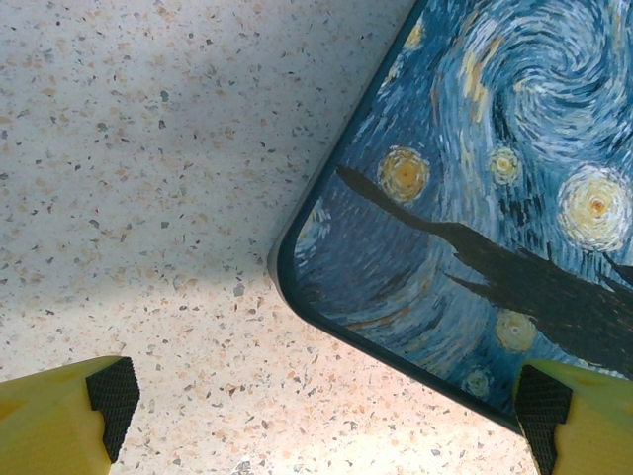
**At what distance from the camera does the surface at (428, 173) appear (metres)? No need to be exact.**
0.09

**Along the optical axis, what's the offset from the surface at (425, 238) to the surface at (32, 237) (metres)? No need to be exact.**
0.05

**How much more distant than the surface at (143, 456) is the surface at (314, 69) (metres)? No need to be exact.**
0.02

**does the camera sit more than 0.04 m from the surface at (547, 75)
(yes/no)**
Yes

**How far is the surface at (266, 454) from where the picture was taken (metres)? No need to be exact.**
0.15

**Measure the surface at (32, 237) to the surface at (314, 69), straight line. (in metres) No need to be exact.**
0.13

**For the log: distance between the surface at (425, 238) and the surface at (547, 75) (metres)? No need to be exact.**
0.06

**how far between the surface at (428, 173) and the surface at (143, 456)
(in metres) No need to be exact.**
0.14

